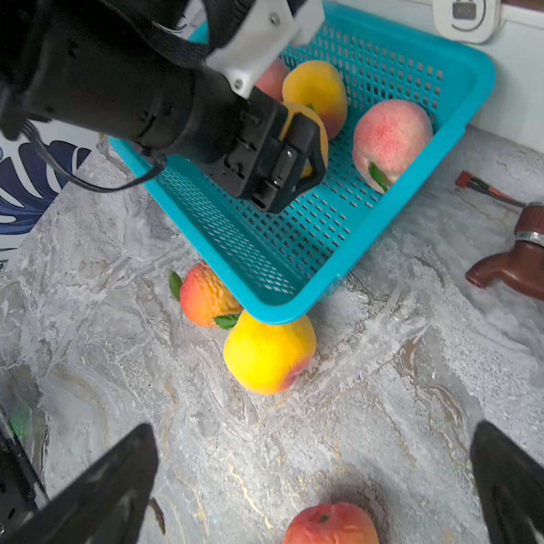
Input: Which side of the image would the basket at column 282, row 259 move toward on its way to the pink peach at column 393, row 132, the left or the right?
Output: Right.
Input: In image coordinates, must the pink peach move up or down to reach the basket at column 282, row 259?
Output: Down.
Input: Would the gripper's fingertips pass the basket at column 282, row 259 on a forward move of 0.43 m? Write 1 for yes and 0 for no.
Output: 1
